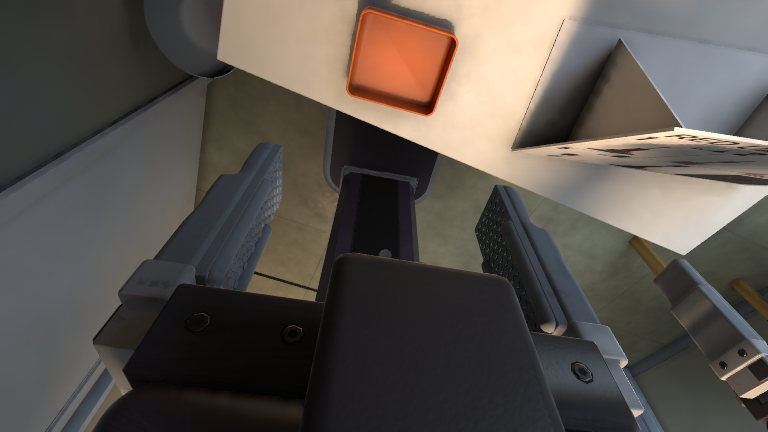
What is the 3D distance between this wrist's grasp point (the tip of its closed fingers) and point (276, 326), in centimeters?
9.9

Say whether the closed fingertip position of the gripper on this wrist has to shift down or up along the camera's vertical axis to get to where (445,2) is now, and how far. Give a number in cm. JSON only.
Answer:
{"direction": "up", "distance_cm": 26.5}

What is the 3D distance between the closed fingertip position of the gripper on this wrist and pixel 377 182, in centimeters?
96.7

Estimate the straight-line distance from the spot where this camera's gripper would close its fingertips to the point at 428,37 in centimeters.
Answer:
38.7

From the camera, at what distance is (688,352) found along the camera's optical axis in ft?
6.71

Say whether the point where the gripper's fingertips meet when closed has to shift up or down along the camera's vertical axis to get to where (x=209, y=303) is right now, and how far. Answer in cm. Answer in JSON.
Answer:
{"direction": "down", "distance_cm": 2.9}

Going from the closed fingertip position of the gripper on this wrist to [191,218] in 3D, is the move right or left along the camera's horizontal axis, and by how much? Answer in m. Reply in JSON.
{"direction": "left", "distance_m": 0.057}

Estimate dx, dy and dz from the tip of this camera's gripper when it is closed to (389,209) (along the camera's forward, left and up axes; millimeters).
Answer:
(856, -15, 8)

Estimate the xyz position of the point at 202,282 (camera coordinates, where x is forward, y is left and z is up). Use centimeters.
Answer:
(8.7, 4.7, -1.7)

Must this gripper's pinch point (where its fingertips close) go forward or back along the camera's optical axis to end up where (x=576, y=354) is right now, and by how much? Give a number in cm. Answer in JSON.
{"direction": "back", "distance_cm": 8.2}

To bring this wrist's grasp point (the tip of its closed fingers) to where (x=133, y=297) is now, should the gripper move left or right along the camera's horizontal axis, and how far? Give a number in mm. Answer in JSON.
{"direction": "left", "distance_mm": 57}

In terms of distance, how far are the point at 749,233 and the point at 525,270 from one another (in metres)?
2.24

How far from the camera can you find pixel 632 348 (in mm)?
2194

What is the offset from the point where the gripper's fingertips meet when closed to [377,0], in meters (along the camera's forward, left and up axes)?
(0.283, 0.010, 0.268)

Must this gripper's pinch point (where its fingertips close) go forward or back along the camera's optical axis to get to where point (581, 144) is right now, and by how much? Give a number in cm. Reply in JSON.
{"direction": "forward", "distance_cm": 23.2}

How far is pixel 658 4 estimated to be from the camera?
436mm

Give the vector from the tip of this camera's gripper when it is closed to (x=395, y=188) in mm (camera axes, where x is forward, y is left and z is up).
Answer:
(954, -37, 78)

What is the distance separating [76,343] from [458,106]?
1.21 metres

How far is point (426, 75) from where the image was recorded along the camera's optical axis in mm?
492

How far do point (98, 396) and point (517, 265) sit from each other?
161.2cm
